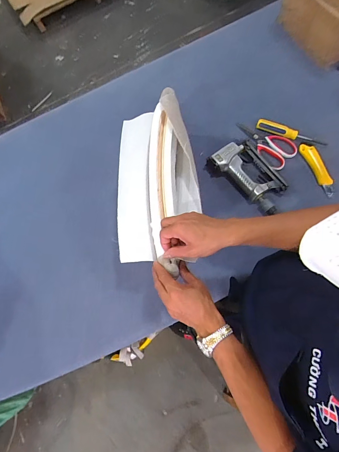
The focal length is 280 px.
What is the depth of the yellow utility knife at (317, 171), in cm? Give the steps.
Opposite edges: (302, 143), (333, 194)
Actual span parallel to the image plane ≈ 15.9 cm
Span in pixels = √((333 - 302)² + (194 - 143)²) = 60 px
Depth = focal length × actual span / span in pixels = 280 × 15.9 / 60 = 74.2 cm
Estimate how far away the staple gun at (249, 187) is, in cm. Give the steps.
Opposite edges: (211, 154), (278, 211)
Actual span parallel to the image plane ≈ 23.2 cm
Span in pixels = √((278 - 211)² + (211 - 154)²) = 88 px
Depth = focal length × actual span / span in pixels = 280 × 23.2 / 88 = 73.8 cm
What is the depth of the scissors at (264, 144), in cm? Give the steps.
Opposite edges: (237, 124), (280, 170)
Actual span parallel to the image plane ≈ 17.7 cm
Span in pixels = √((280 - 237)² + (170 - 124)²) = 63 px
Depth = focal length × actual span / span in pixels = 280 × 17.7 / 63 = 78.7 cm
